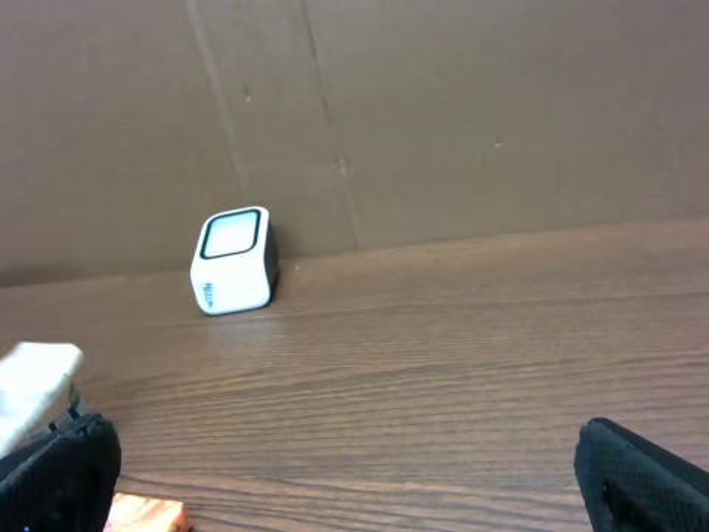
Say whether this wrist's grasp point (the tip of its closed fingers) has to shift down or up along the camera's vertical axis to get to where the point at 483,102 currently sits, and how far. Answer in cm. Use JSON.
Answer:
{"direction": "up", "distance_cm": 22.1}

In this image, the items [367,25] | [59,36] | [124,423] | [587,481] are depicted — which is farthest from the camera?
[59,36]

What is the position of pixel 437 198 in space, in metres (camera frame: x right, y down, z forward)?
(0.106, -0.085, 0.609)

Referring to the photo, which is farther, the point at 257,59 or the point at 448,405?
the point at 257,59

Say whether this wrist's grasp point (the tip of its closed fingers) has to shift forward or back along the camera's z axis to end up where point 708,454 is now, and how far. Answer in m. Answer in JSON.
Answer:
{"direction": "forward", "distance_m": 0.184}

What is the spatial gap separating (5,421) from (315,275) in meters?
0.369

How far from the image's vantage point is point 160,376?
0.475 metres

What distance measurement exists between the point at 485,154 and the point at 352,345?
28.6cm

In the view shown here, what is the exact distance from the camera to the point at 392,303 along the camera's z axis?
510 millimetres

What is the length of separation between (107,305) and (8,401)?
377 mm

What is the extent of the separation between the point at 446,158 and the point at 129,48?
1.407ft

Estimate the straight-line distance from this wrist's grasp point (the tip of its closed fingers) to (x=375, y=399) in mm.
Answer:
294

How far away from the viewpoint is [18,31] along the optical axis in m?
0.632

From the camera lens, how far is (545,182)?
1.876 ft

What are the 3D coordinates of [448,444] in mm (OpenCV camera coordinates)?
(64, 121, 325)

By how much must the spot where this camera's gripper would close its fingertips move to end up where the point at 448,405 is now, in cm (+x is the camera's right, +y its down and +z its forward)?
(7.1, 7.0, 26.4)

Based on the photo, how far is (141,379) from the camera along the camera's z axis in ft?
1.564

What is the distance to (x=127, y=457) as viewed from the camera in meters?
0.377

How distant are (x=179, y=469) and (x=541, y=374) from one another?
0.282 meters

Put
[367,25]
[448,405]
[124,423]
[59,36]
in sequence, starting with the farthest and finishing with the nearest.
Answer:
1. [59,36]
2. [367,25]
3. [124,423]
4. [448,405]

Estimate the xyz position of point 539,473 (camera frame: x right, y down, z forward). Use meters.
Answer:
(0.112, 0.126, 0.290)

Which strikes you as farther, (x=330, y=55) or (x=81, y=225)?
(x=81, y=225)

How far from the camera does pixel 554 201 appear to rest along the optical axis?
0.580 m

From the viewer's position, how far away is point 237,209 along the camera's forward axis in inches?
24.30

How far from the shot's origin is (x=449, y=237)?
2.067 ft

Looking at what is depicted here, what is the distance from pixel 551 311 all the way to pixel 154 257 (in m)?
0.593

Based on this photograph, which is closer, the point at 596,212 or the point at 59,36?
the point at 596,212
